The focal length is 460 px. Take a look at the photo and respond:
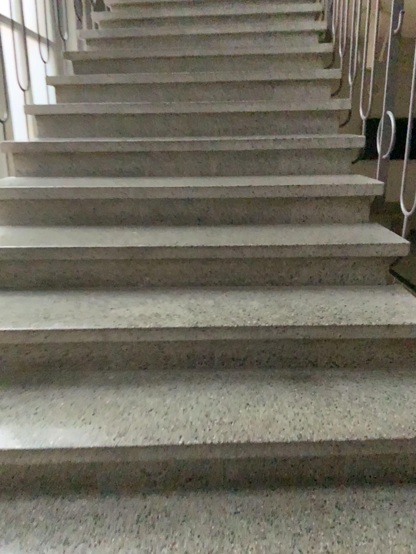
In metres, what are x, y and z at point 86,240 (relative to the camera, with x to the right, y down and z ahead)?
(-0.42, -0.11, 1.62)

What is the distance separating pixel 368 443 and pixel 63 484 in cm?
75

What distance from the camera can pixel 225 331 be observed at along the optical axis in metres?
1.34

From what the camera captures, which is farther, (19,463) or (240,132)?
(240,132)

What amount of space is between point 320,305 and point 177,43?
2.15 meters

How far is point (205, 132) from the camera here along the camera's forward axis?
2.28 meters

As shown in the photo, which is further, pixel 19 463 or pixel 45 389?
pixel 45 389

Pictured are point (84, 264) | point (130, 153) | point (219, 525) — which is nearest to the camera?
point (219, 525)

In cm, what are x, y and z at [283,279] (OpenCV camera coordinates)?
(27, 3, 161)

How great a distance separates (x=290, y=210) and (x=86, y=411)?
3.56 feet

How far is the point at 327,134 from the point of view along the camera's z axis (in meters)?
2.08

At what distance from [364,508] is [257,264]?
80 centimetres

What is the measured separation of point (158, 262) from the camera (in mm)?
1588

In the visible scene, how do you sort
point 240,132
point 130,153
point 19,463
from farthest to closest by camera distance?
1. point 240,132
2. point 130,153
3. point 19,463

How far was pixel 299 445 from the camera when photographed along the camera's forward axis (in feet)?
3.57

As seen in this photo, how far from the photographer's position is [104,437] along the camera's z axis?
3.58 feet

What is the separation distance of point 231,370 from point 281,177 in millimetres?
858

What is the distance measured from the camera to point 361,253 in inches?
61.5

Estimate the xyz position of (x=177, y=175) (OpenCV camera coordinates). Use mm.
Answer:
(-133, -434, 2090)

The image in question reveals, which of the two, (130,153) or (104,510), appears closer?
(104,510)

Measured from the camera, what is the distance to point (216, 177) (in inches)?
75.8

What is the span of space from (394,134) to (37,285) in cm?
146

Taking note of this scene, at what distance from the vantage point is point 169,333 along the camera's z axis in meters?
1.34
